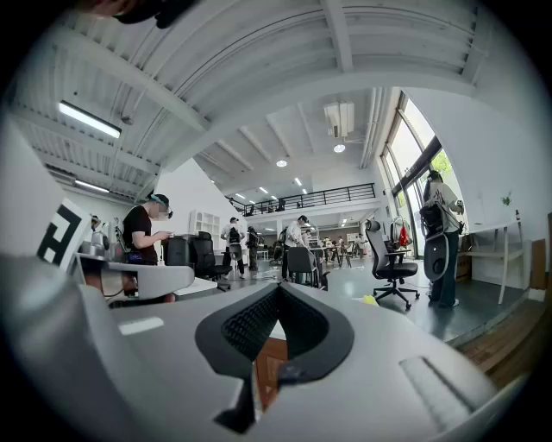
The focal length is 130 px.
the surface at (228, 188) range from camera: 9.20 meters
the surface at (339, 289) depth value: 2.01 meters
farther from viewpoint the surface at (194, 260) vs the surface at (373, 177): the surface at (373, 177)
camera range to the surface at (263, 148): 6.68 meters
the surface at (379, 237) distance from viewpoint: 1.67 meters
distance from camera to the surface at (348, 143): 5.27 meters
